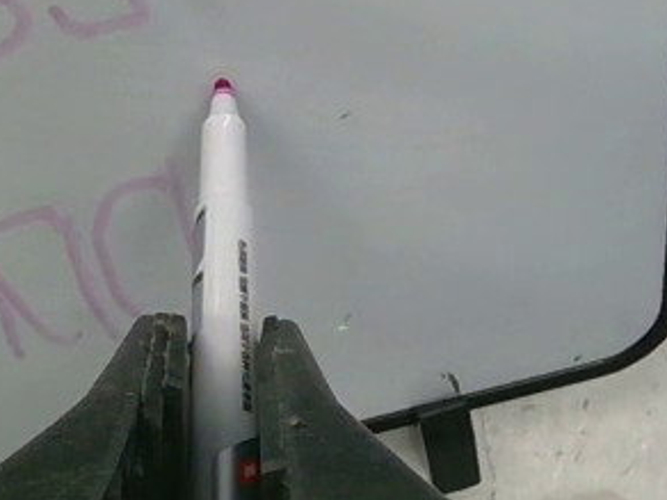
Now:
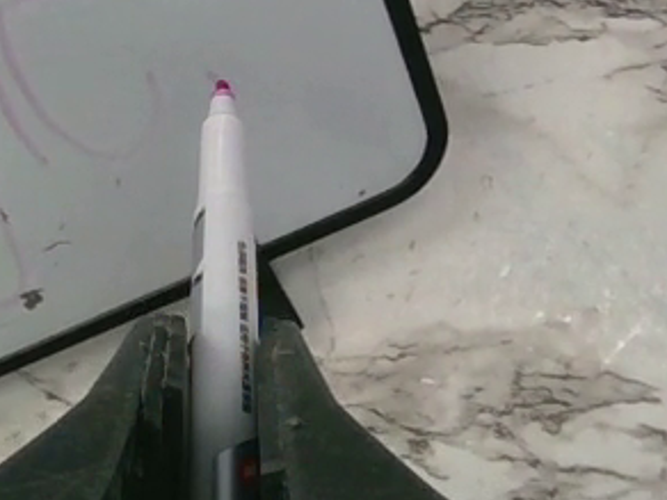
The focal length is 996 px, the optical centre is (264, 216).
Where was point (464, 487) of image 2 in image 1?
out of view
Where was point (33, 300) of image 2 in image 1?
hidden
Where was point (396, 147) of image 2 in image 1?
[626, 309]
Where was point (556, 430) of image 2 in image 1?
out of view
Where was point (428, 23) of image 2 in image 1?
hidden
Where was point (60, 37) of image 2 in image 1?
[357, 173]
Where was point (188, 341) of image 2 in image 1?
on the gripper
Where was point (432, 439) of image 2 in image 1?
out of view
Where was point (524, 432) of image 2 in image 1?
out of view
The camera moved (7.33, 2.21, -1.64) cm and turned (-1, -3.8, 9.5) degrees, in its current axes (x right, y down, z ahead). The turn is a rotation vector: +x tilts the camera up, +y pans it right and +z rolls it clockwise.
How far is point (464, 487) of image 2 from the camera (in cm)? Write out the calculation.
In image 1: out of view, so can't triangulate
Estimated depth ≈ 27.1 cm
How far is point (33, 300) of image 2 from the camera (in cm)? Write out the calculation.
In image 1: hidden, so can't triangulate
Estimated depth ≈ 25.7 cm
